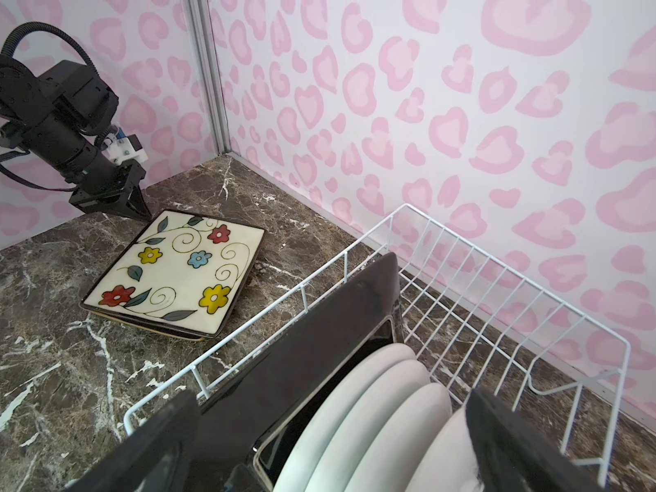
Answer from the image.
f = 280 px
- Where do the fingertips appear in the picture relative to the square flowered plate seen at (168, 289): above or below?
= Below
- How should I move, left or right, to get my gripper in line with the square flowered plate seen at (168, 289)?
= left
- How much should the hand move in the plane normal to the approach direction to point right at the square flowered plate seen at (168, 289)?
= 25.1 cm left, then 15.3 cm down
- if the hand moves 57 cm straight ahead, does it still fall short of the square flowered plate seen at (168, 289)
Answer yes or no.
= No
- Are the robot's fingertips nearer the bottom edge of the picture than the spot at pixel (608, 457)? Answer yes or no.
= No
